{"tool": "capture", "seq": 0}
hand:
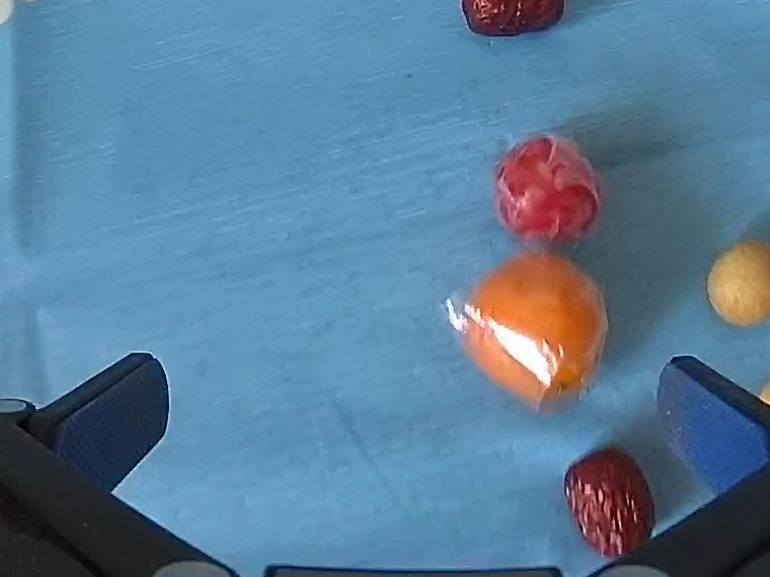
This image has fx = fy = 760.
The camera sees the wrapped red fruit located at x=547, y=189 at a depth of twenty-one centimetres.
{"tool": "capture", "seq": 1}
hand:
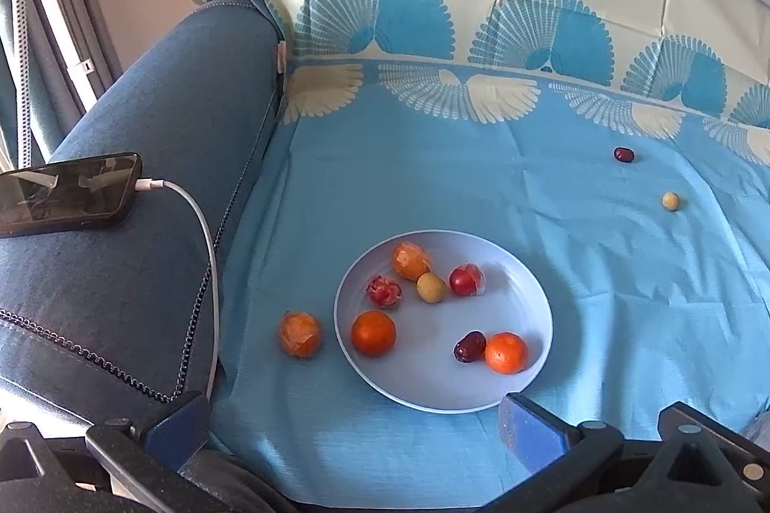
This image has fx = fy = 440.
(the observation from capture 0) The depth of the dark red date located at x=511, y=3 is twenty-four centimetres.
